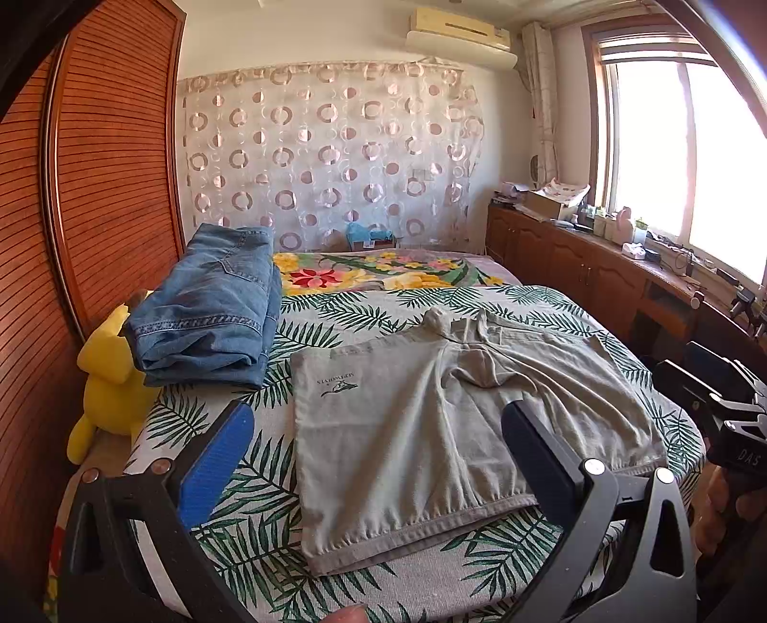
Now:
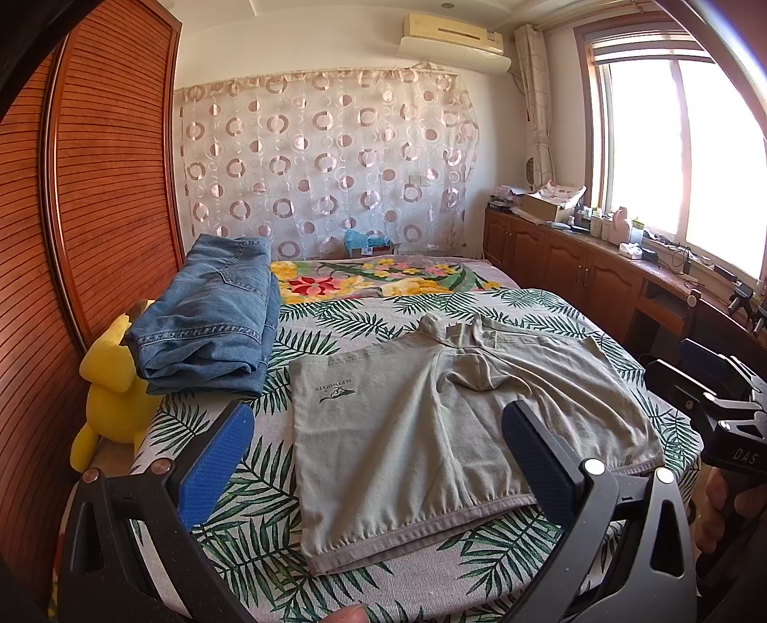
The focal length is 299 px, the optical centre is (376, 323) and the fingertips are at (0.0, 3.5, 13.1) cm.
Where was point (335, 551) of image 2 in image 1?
[337, 551]
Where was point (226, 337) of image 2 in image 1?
[226, 328]
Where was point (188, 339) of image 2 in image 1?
[187, 329]
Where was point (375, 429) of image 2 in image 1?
[378, 424]
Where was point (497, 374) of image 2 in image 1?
[502, 371]
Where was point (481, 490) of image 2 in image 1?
[486, 490]
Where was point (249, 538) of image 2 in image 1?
[247, 536]
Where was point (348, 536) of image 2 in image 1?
[350, 536]
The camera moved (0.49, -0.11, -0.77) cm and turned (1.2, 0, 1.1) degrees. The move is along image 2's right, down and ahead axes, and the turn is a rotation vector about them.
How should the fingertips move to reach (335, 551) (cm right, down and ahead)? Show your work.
In image 1: (337, 551)
Lens distortion: too large to triangulate
Depth ≈ 15.2 cm
Right of the camera ≈ -2.7 cm
Down from the camera ≈ 14.9 cm
Offset = (right, down, depth) - fingertips = (-2.7, 14.9, 15.2) - (0.0, 3.5, 13.1) = (-2.7, 11.4, 2.1) cm
Between the fingers? no
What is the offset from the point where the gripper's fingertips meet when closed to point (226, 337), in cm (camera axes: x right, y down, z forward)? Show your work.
In image 1: (226, 328)
Lens distortion: small
Without the rotation = (226, 328) rotated by (-1.2, 0, -1.1) degrees = (226, 337)
Disparity in x = 226 - 226 = 0 px, too small to triangulate
Depth ≈ 27.6 cm
Right of the camera ≈ -15.2 cm
Down from the camera ≈ 1.4 cm
Offset = (right, down, depth) - fingertips = (-15.2, 1.4, 27.6) - (0.0, 3.5, 13.1) = (-15.2, -2.1, 14.5) cm
Between the fingers? no
